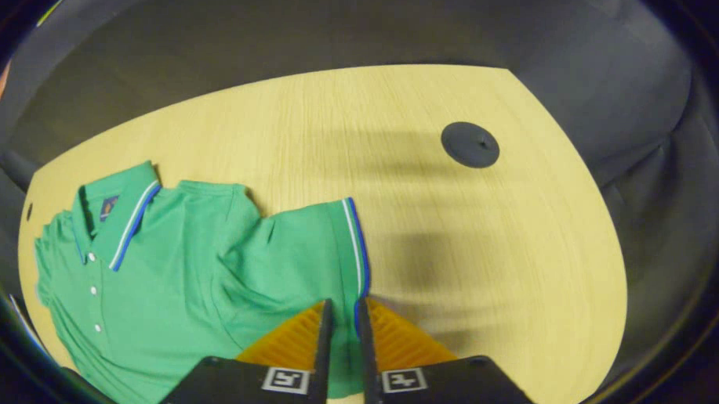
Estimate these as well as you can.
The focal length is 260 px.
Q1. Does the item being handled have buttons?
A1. Yes, it does.

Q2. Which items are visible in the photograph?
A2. A green polo shirt, a pale wooden table, gripper fingers and dark fabric.

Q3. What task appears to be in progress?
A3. The gripper appears to be handling a shirt on a table, possibly to fold or straighten it.

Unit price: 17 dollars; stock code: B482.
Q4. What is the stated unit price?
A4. The stated unit price is 17 dollars.

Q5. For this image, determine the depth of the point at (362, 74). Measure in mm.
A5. 238 millimeters

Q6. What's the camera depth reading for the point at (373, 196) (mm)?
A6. 171 millimeters

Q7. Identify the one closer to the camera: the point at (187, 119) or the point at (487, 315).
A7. the point at (487, 315)

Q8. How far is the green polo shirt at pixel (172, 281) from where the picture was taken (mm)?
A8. 145 millimeters

